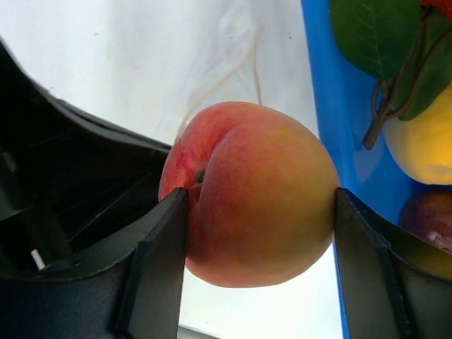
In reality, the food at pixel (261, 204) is 7.2 cm wide.
